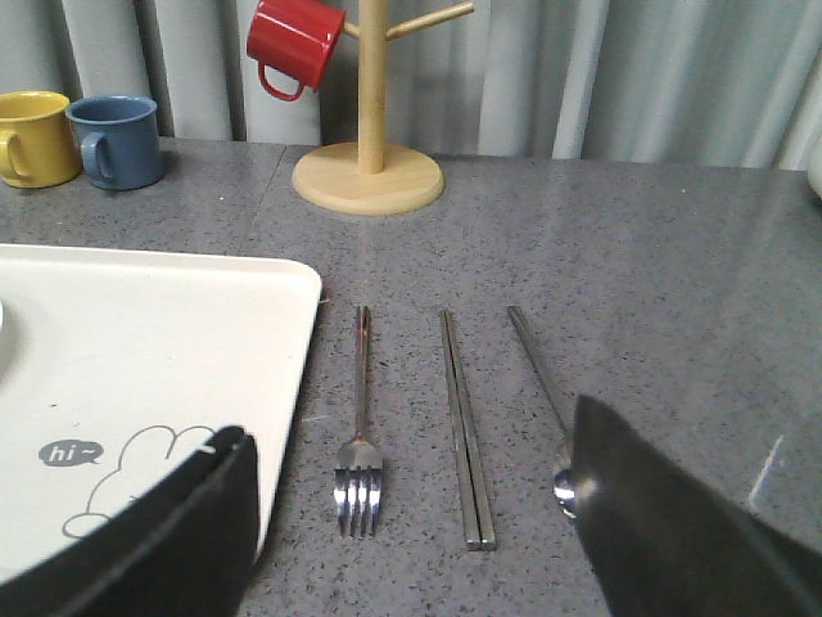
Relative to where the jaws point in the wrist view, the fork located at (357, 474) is 13 cm down.
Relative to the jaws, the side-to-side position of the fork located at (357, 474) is 3 cm to the left.
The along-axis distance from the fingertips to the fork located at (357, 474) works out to 18 cm.
